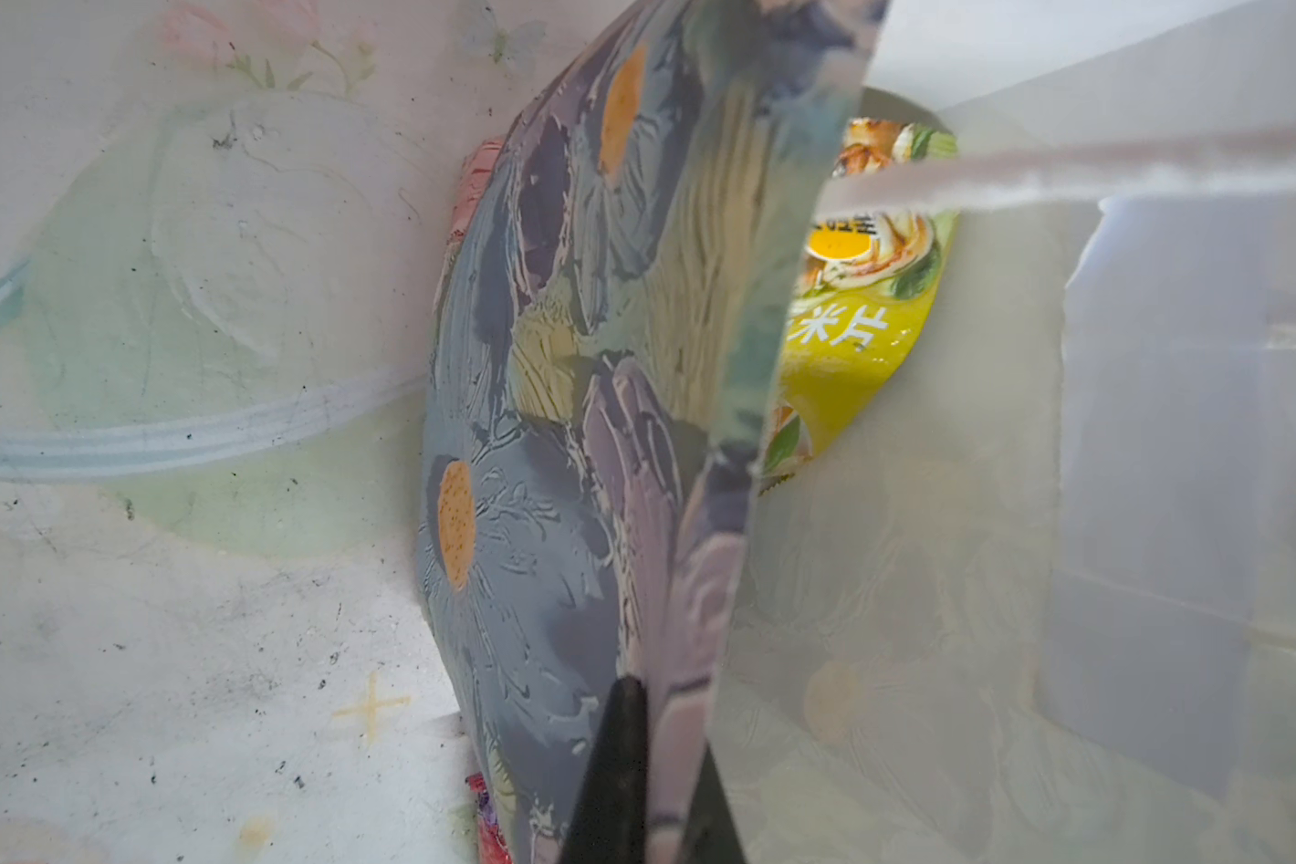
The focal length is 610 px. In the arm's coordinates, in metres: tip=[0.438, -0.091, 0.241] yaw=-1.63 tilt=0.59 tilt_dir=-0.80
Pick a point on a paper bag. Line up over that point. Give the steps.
Paper bag: pixel (585, 406)
Spot straight below the gripper: (472, 464)
Error right in the picture ≈ -0.007 m, ignoring height (the point only appears right of the landing spot because of the viewpoint)
Error up in the picture ≈ 0.045 m
Picture right, in the arm's axes = (cos(yaw), sin(yaw)) = (cos(-1.63), sin(-1.63)) = (-0.059, -0.998)
Picture up, in the arm's axes = (-sin(yaw), cos(yaw)) = (0.998, -0.059)
Move = error right × picture right + error up × picture up = -0.007 × (-0.059, -0.998) + 0.045 × (0.998, -0.059) = (0.045, 0.004) m
Target = tip + move = (0.438, -0.091) + (0.045, 0.004) = (0.483, -0.087) m
Length of the move = √(0.045² + 0.004²) = 0.045 m
Lined up before moving (within 0.02 m)? 0.045 ≥ 0.02, so no
